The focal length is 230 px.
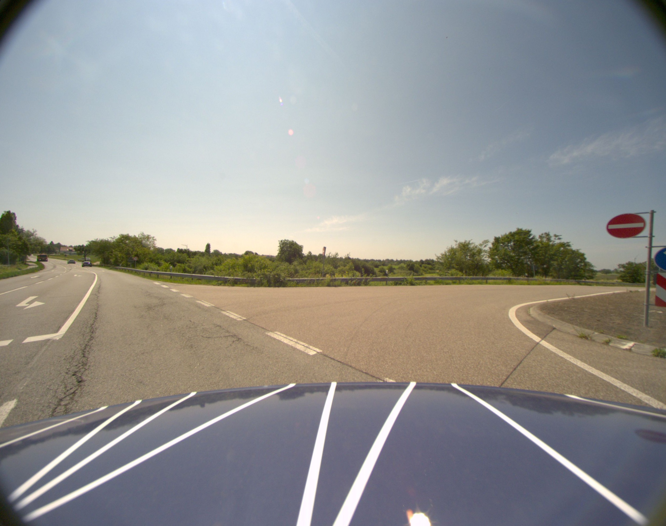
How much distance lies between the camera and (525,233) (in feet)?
115

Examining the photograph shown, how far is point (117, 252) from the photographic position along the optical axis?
205 ft

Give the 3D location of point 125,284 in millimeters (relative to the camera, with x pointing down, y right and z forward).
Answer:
(1456, -15889, 17768)

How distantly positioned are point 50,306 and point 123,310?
388cm

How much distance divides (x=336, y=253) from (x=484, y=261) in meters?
46.9

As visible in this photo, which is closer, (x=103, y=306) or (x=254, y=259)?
(x=103, y=306)

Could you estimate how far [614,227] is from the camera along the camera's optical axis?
566 centimetres

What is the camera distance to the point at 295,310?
8.35m

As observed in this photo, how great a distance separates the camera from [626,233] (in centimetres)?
551

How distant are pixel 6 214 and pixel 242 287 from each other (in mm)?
90543

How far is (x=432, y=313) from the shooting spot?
783cm

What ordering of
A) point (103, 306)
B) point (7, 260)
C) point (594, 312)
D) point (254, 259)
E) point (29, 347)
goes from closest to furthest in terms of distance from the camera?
point (29, 347) < point (594, 312) < point (103, 306) < point (254, 259) < point (7, 260)

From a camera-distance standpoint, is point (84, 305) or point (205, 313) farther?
point (84, 305)

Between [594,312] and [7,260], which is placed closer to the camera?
[594,312]

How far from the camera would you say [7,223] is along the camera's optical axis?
2332 inches

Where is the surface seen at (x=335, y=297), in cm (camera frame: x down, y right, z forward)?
(157, 4, 1142)

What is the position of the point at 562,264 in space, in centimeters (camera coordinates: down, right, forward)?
(-17, 4531, 4645)

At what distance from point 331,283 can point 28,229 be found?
9973 centimetres

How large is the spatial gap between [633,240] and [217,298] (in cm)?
1386

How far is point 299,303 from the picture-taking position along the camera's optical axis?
9727 millimetres

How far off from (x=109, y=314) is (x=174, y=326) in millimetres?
3466

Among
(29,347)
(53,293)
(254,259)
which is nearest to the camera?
(29,347)

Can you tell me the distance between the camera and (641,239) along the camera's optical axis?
5.32 metres
